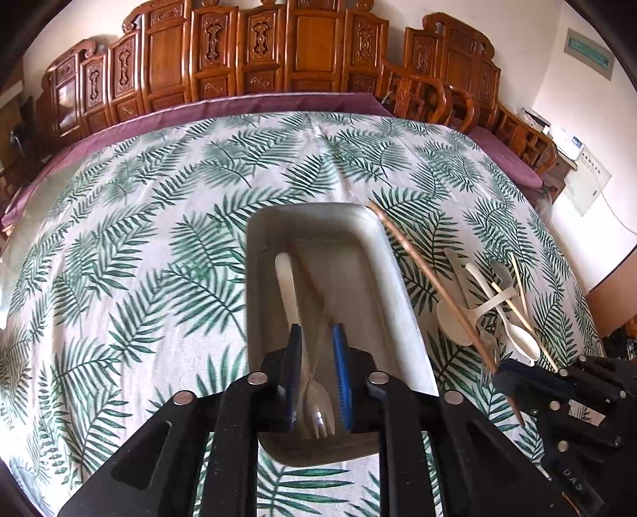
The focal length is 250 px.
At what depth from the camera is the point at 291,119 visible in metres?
0.448

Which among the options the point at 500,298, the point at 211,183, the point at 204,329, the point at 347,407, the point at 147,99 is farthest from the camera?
the point at 147,99

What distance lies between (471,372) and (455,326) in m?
0.058

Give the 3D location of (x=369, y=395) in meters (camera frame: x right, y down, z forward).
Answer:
(0.018, 0.044, 0.077)

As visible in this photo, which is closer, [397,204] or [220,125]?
[397,204]

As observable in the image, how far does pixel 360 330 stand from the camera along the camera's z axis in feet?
0.697

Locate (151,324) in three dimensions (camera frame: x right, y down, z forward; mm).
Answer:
(-161, 52, 193)

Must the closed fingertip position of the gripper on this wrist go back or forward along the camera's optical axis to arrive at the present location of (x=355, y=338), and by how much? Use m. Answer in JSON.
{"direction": "forward", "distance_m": 0.078}

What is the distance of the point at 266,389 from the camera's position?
0.077m

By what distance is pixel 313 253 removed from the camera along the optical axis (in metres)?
0.251

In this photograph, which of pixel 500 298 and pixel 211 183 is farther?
pixel 211 183

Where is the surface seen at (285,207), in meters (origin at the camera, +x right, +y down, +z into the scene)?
(-0.030, -0.058, 0.219)

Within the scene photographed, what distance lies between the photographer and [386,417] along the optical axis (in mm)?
64

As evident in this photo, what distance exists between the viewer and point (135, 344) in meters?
0.180

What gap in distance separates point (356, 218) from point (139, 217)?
0.285 m

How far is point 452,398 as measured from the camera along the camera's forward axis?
65mm

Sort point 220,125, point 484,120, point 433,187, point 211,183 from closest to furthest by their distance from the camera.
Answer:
point 211,183 → point 433,187 → point 220,125 → point 484,120

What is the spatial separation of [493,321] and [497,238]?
0.525ft

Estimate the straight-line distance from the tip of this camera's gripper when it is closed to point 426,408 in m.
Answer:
0.072

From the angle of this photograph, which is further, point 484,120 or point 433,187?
point 484,120

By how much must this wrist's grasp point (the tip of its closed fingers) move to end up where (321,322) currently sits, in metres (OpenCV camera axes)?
(0.003, 0.011, 0.083)

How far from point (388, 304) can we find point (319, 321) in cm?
6.3

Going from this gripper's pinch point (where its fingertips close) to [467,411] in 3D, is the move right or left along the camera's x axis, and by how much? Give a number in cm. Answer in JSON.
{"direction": "right", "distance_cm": 4.8}

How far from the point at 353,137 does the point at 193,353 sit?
445 mm

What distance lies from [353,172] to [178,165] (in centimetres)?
28.9

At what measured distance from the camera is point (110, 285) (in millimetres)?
207

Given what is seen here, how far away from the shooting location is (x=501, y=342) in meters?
0.217
